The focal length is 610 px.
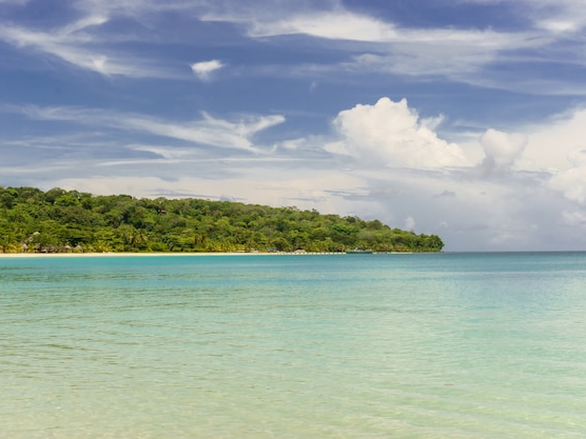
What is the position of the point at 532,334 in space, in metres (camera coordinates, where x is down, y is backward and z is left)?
(3.78, -20.31, -7.88)

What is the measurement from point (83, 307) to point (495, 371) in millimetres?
20557

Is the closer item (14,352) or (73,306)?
(14,352)

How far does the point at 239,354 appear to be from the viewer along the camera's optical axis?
16243 millimetres

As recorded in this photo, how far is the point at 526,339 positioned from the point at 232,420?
1216cm

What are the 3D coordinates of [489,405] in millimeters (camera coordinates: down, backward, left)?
(3350, -11078, -3526)

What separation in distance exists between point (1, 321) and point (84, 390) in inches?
519

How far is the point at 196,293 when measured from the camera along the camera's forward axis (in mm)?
38899

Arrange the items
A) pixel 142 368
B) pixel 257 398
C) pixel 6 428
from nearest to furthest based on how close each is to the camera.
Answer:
pixel 6 428 < pixel 257 398 < pixel 142 368

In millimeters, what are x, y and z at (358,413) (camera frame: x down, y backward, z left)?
(3317, -10513, -1125)

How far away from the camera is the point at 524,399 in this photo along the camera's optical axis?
11.5 meters

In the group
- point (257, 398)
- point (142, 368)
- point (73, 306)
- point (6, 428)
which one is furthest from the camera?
point (73, 306)

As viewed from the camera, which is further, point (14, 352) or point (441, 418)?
point (14, 352)

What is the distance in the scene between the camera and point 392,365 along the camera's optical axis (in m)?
14.6

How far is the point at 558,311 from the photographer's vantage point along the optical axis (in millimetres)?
27929

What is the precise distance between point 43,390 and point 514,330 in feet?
51.5

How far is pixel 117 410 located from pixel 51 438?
1.65 meters

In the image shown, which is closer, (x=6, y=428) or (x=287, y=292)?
(x=6, y=428)

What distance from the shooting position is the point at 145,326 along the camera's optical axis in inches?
858

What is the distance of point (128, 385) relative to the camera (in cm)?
1251

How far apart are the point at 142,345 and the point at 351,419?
9.16 m

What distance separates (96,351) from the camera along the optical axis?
1669 cm

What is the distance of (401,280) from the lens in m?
57.4
